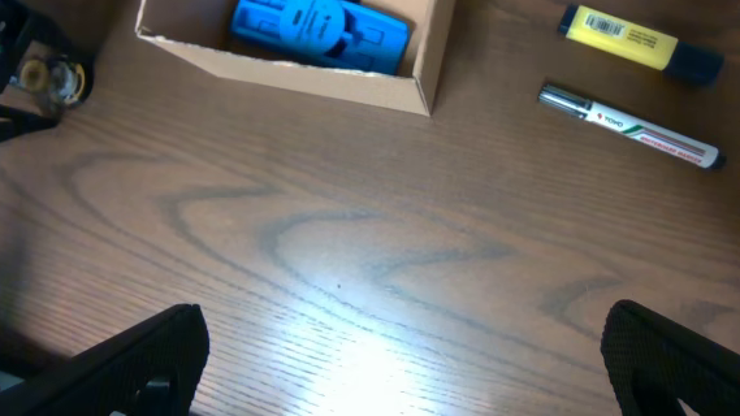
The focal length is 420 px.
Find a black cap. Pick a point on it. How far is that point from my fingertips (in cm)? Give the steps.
Where the fingertips would meet: pixel (399, 335), depth ~ 9.5 cm
Black cap: pixel (695, 65), depth ~ 30.1 cm
Ahead = object depth - fingertip depth = 30.1 - 9.5 = 20.6 cm
Right of the fingertips ~ 21.2 cm
Down from the fingertips ~ -11.7 cm
Straight-line distance = sqrt(ahead**2 + right**2 + down**2) = sqrt(20.6**2 + 21.2**2 + (-11.7)**2) = 31.8 cm
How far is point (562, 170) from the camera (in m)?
0.325
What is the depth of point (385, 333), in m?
0.334
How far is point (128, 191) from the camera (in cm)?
37.3
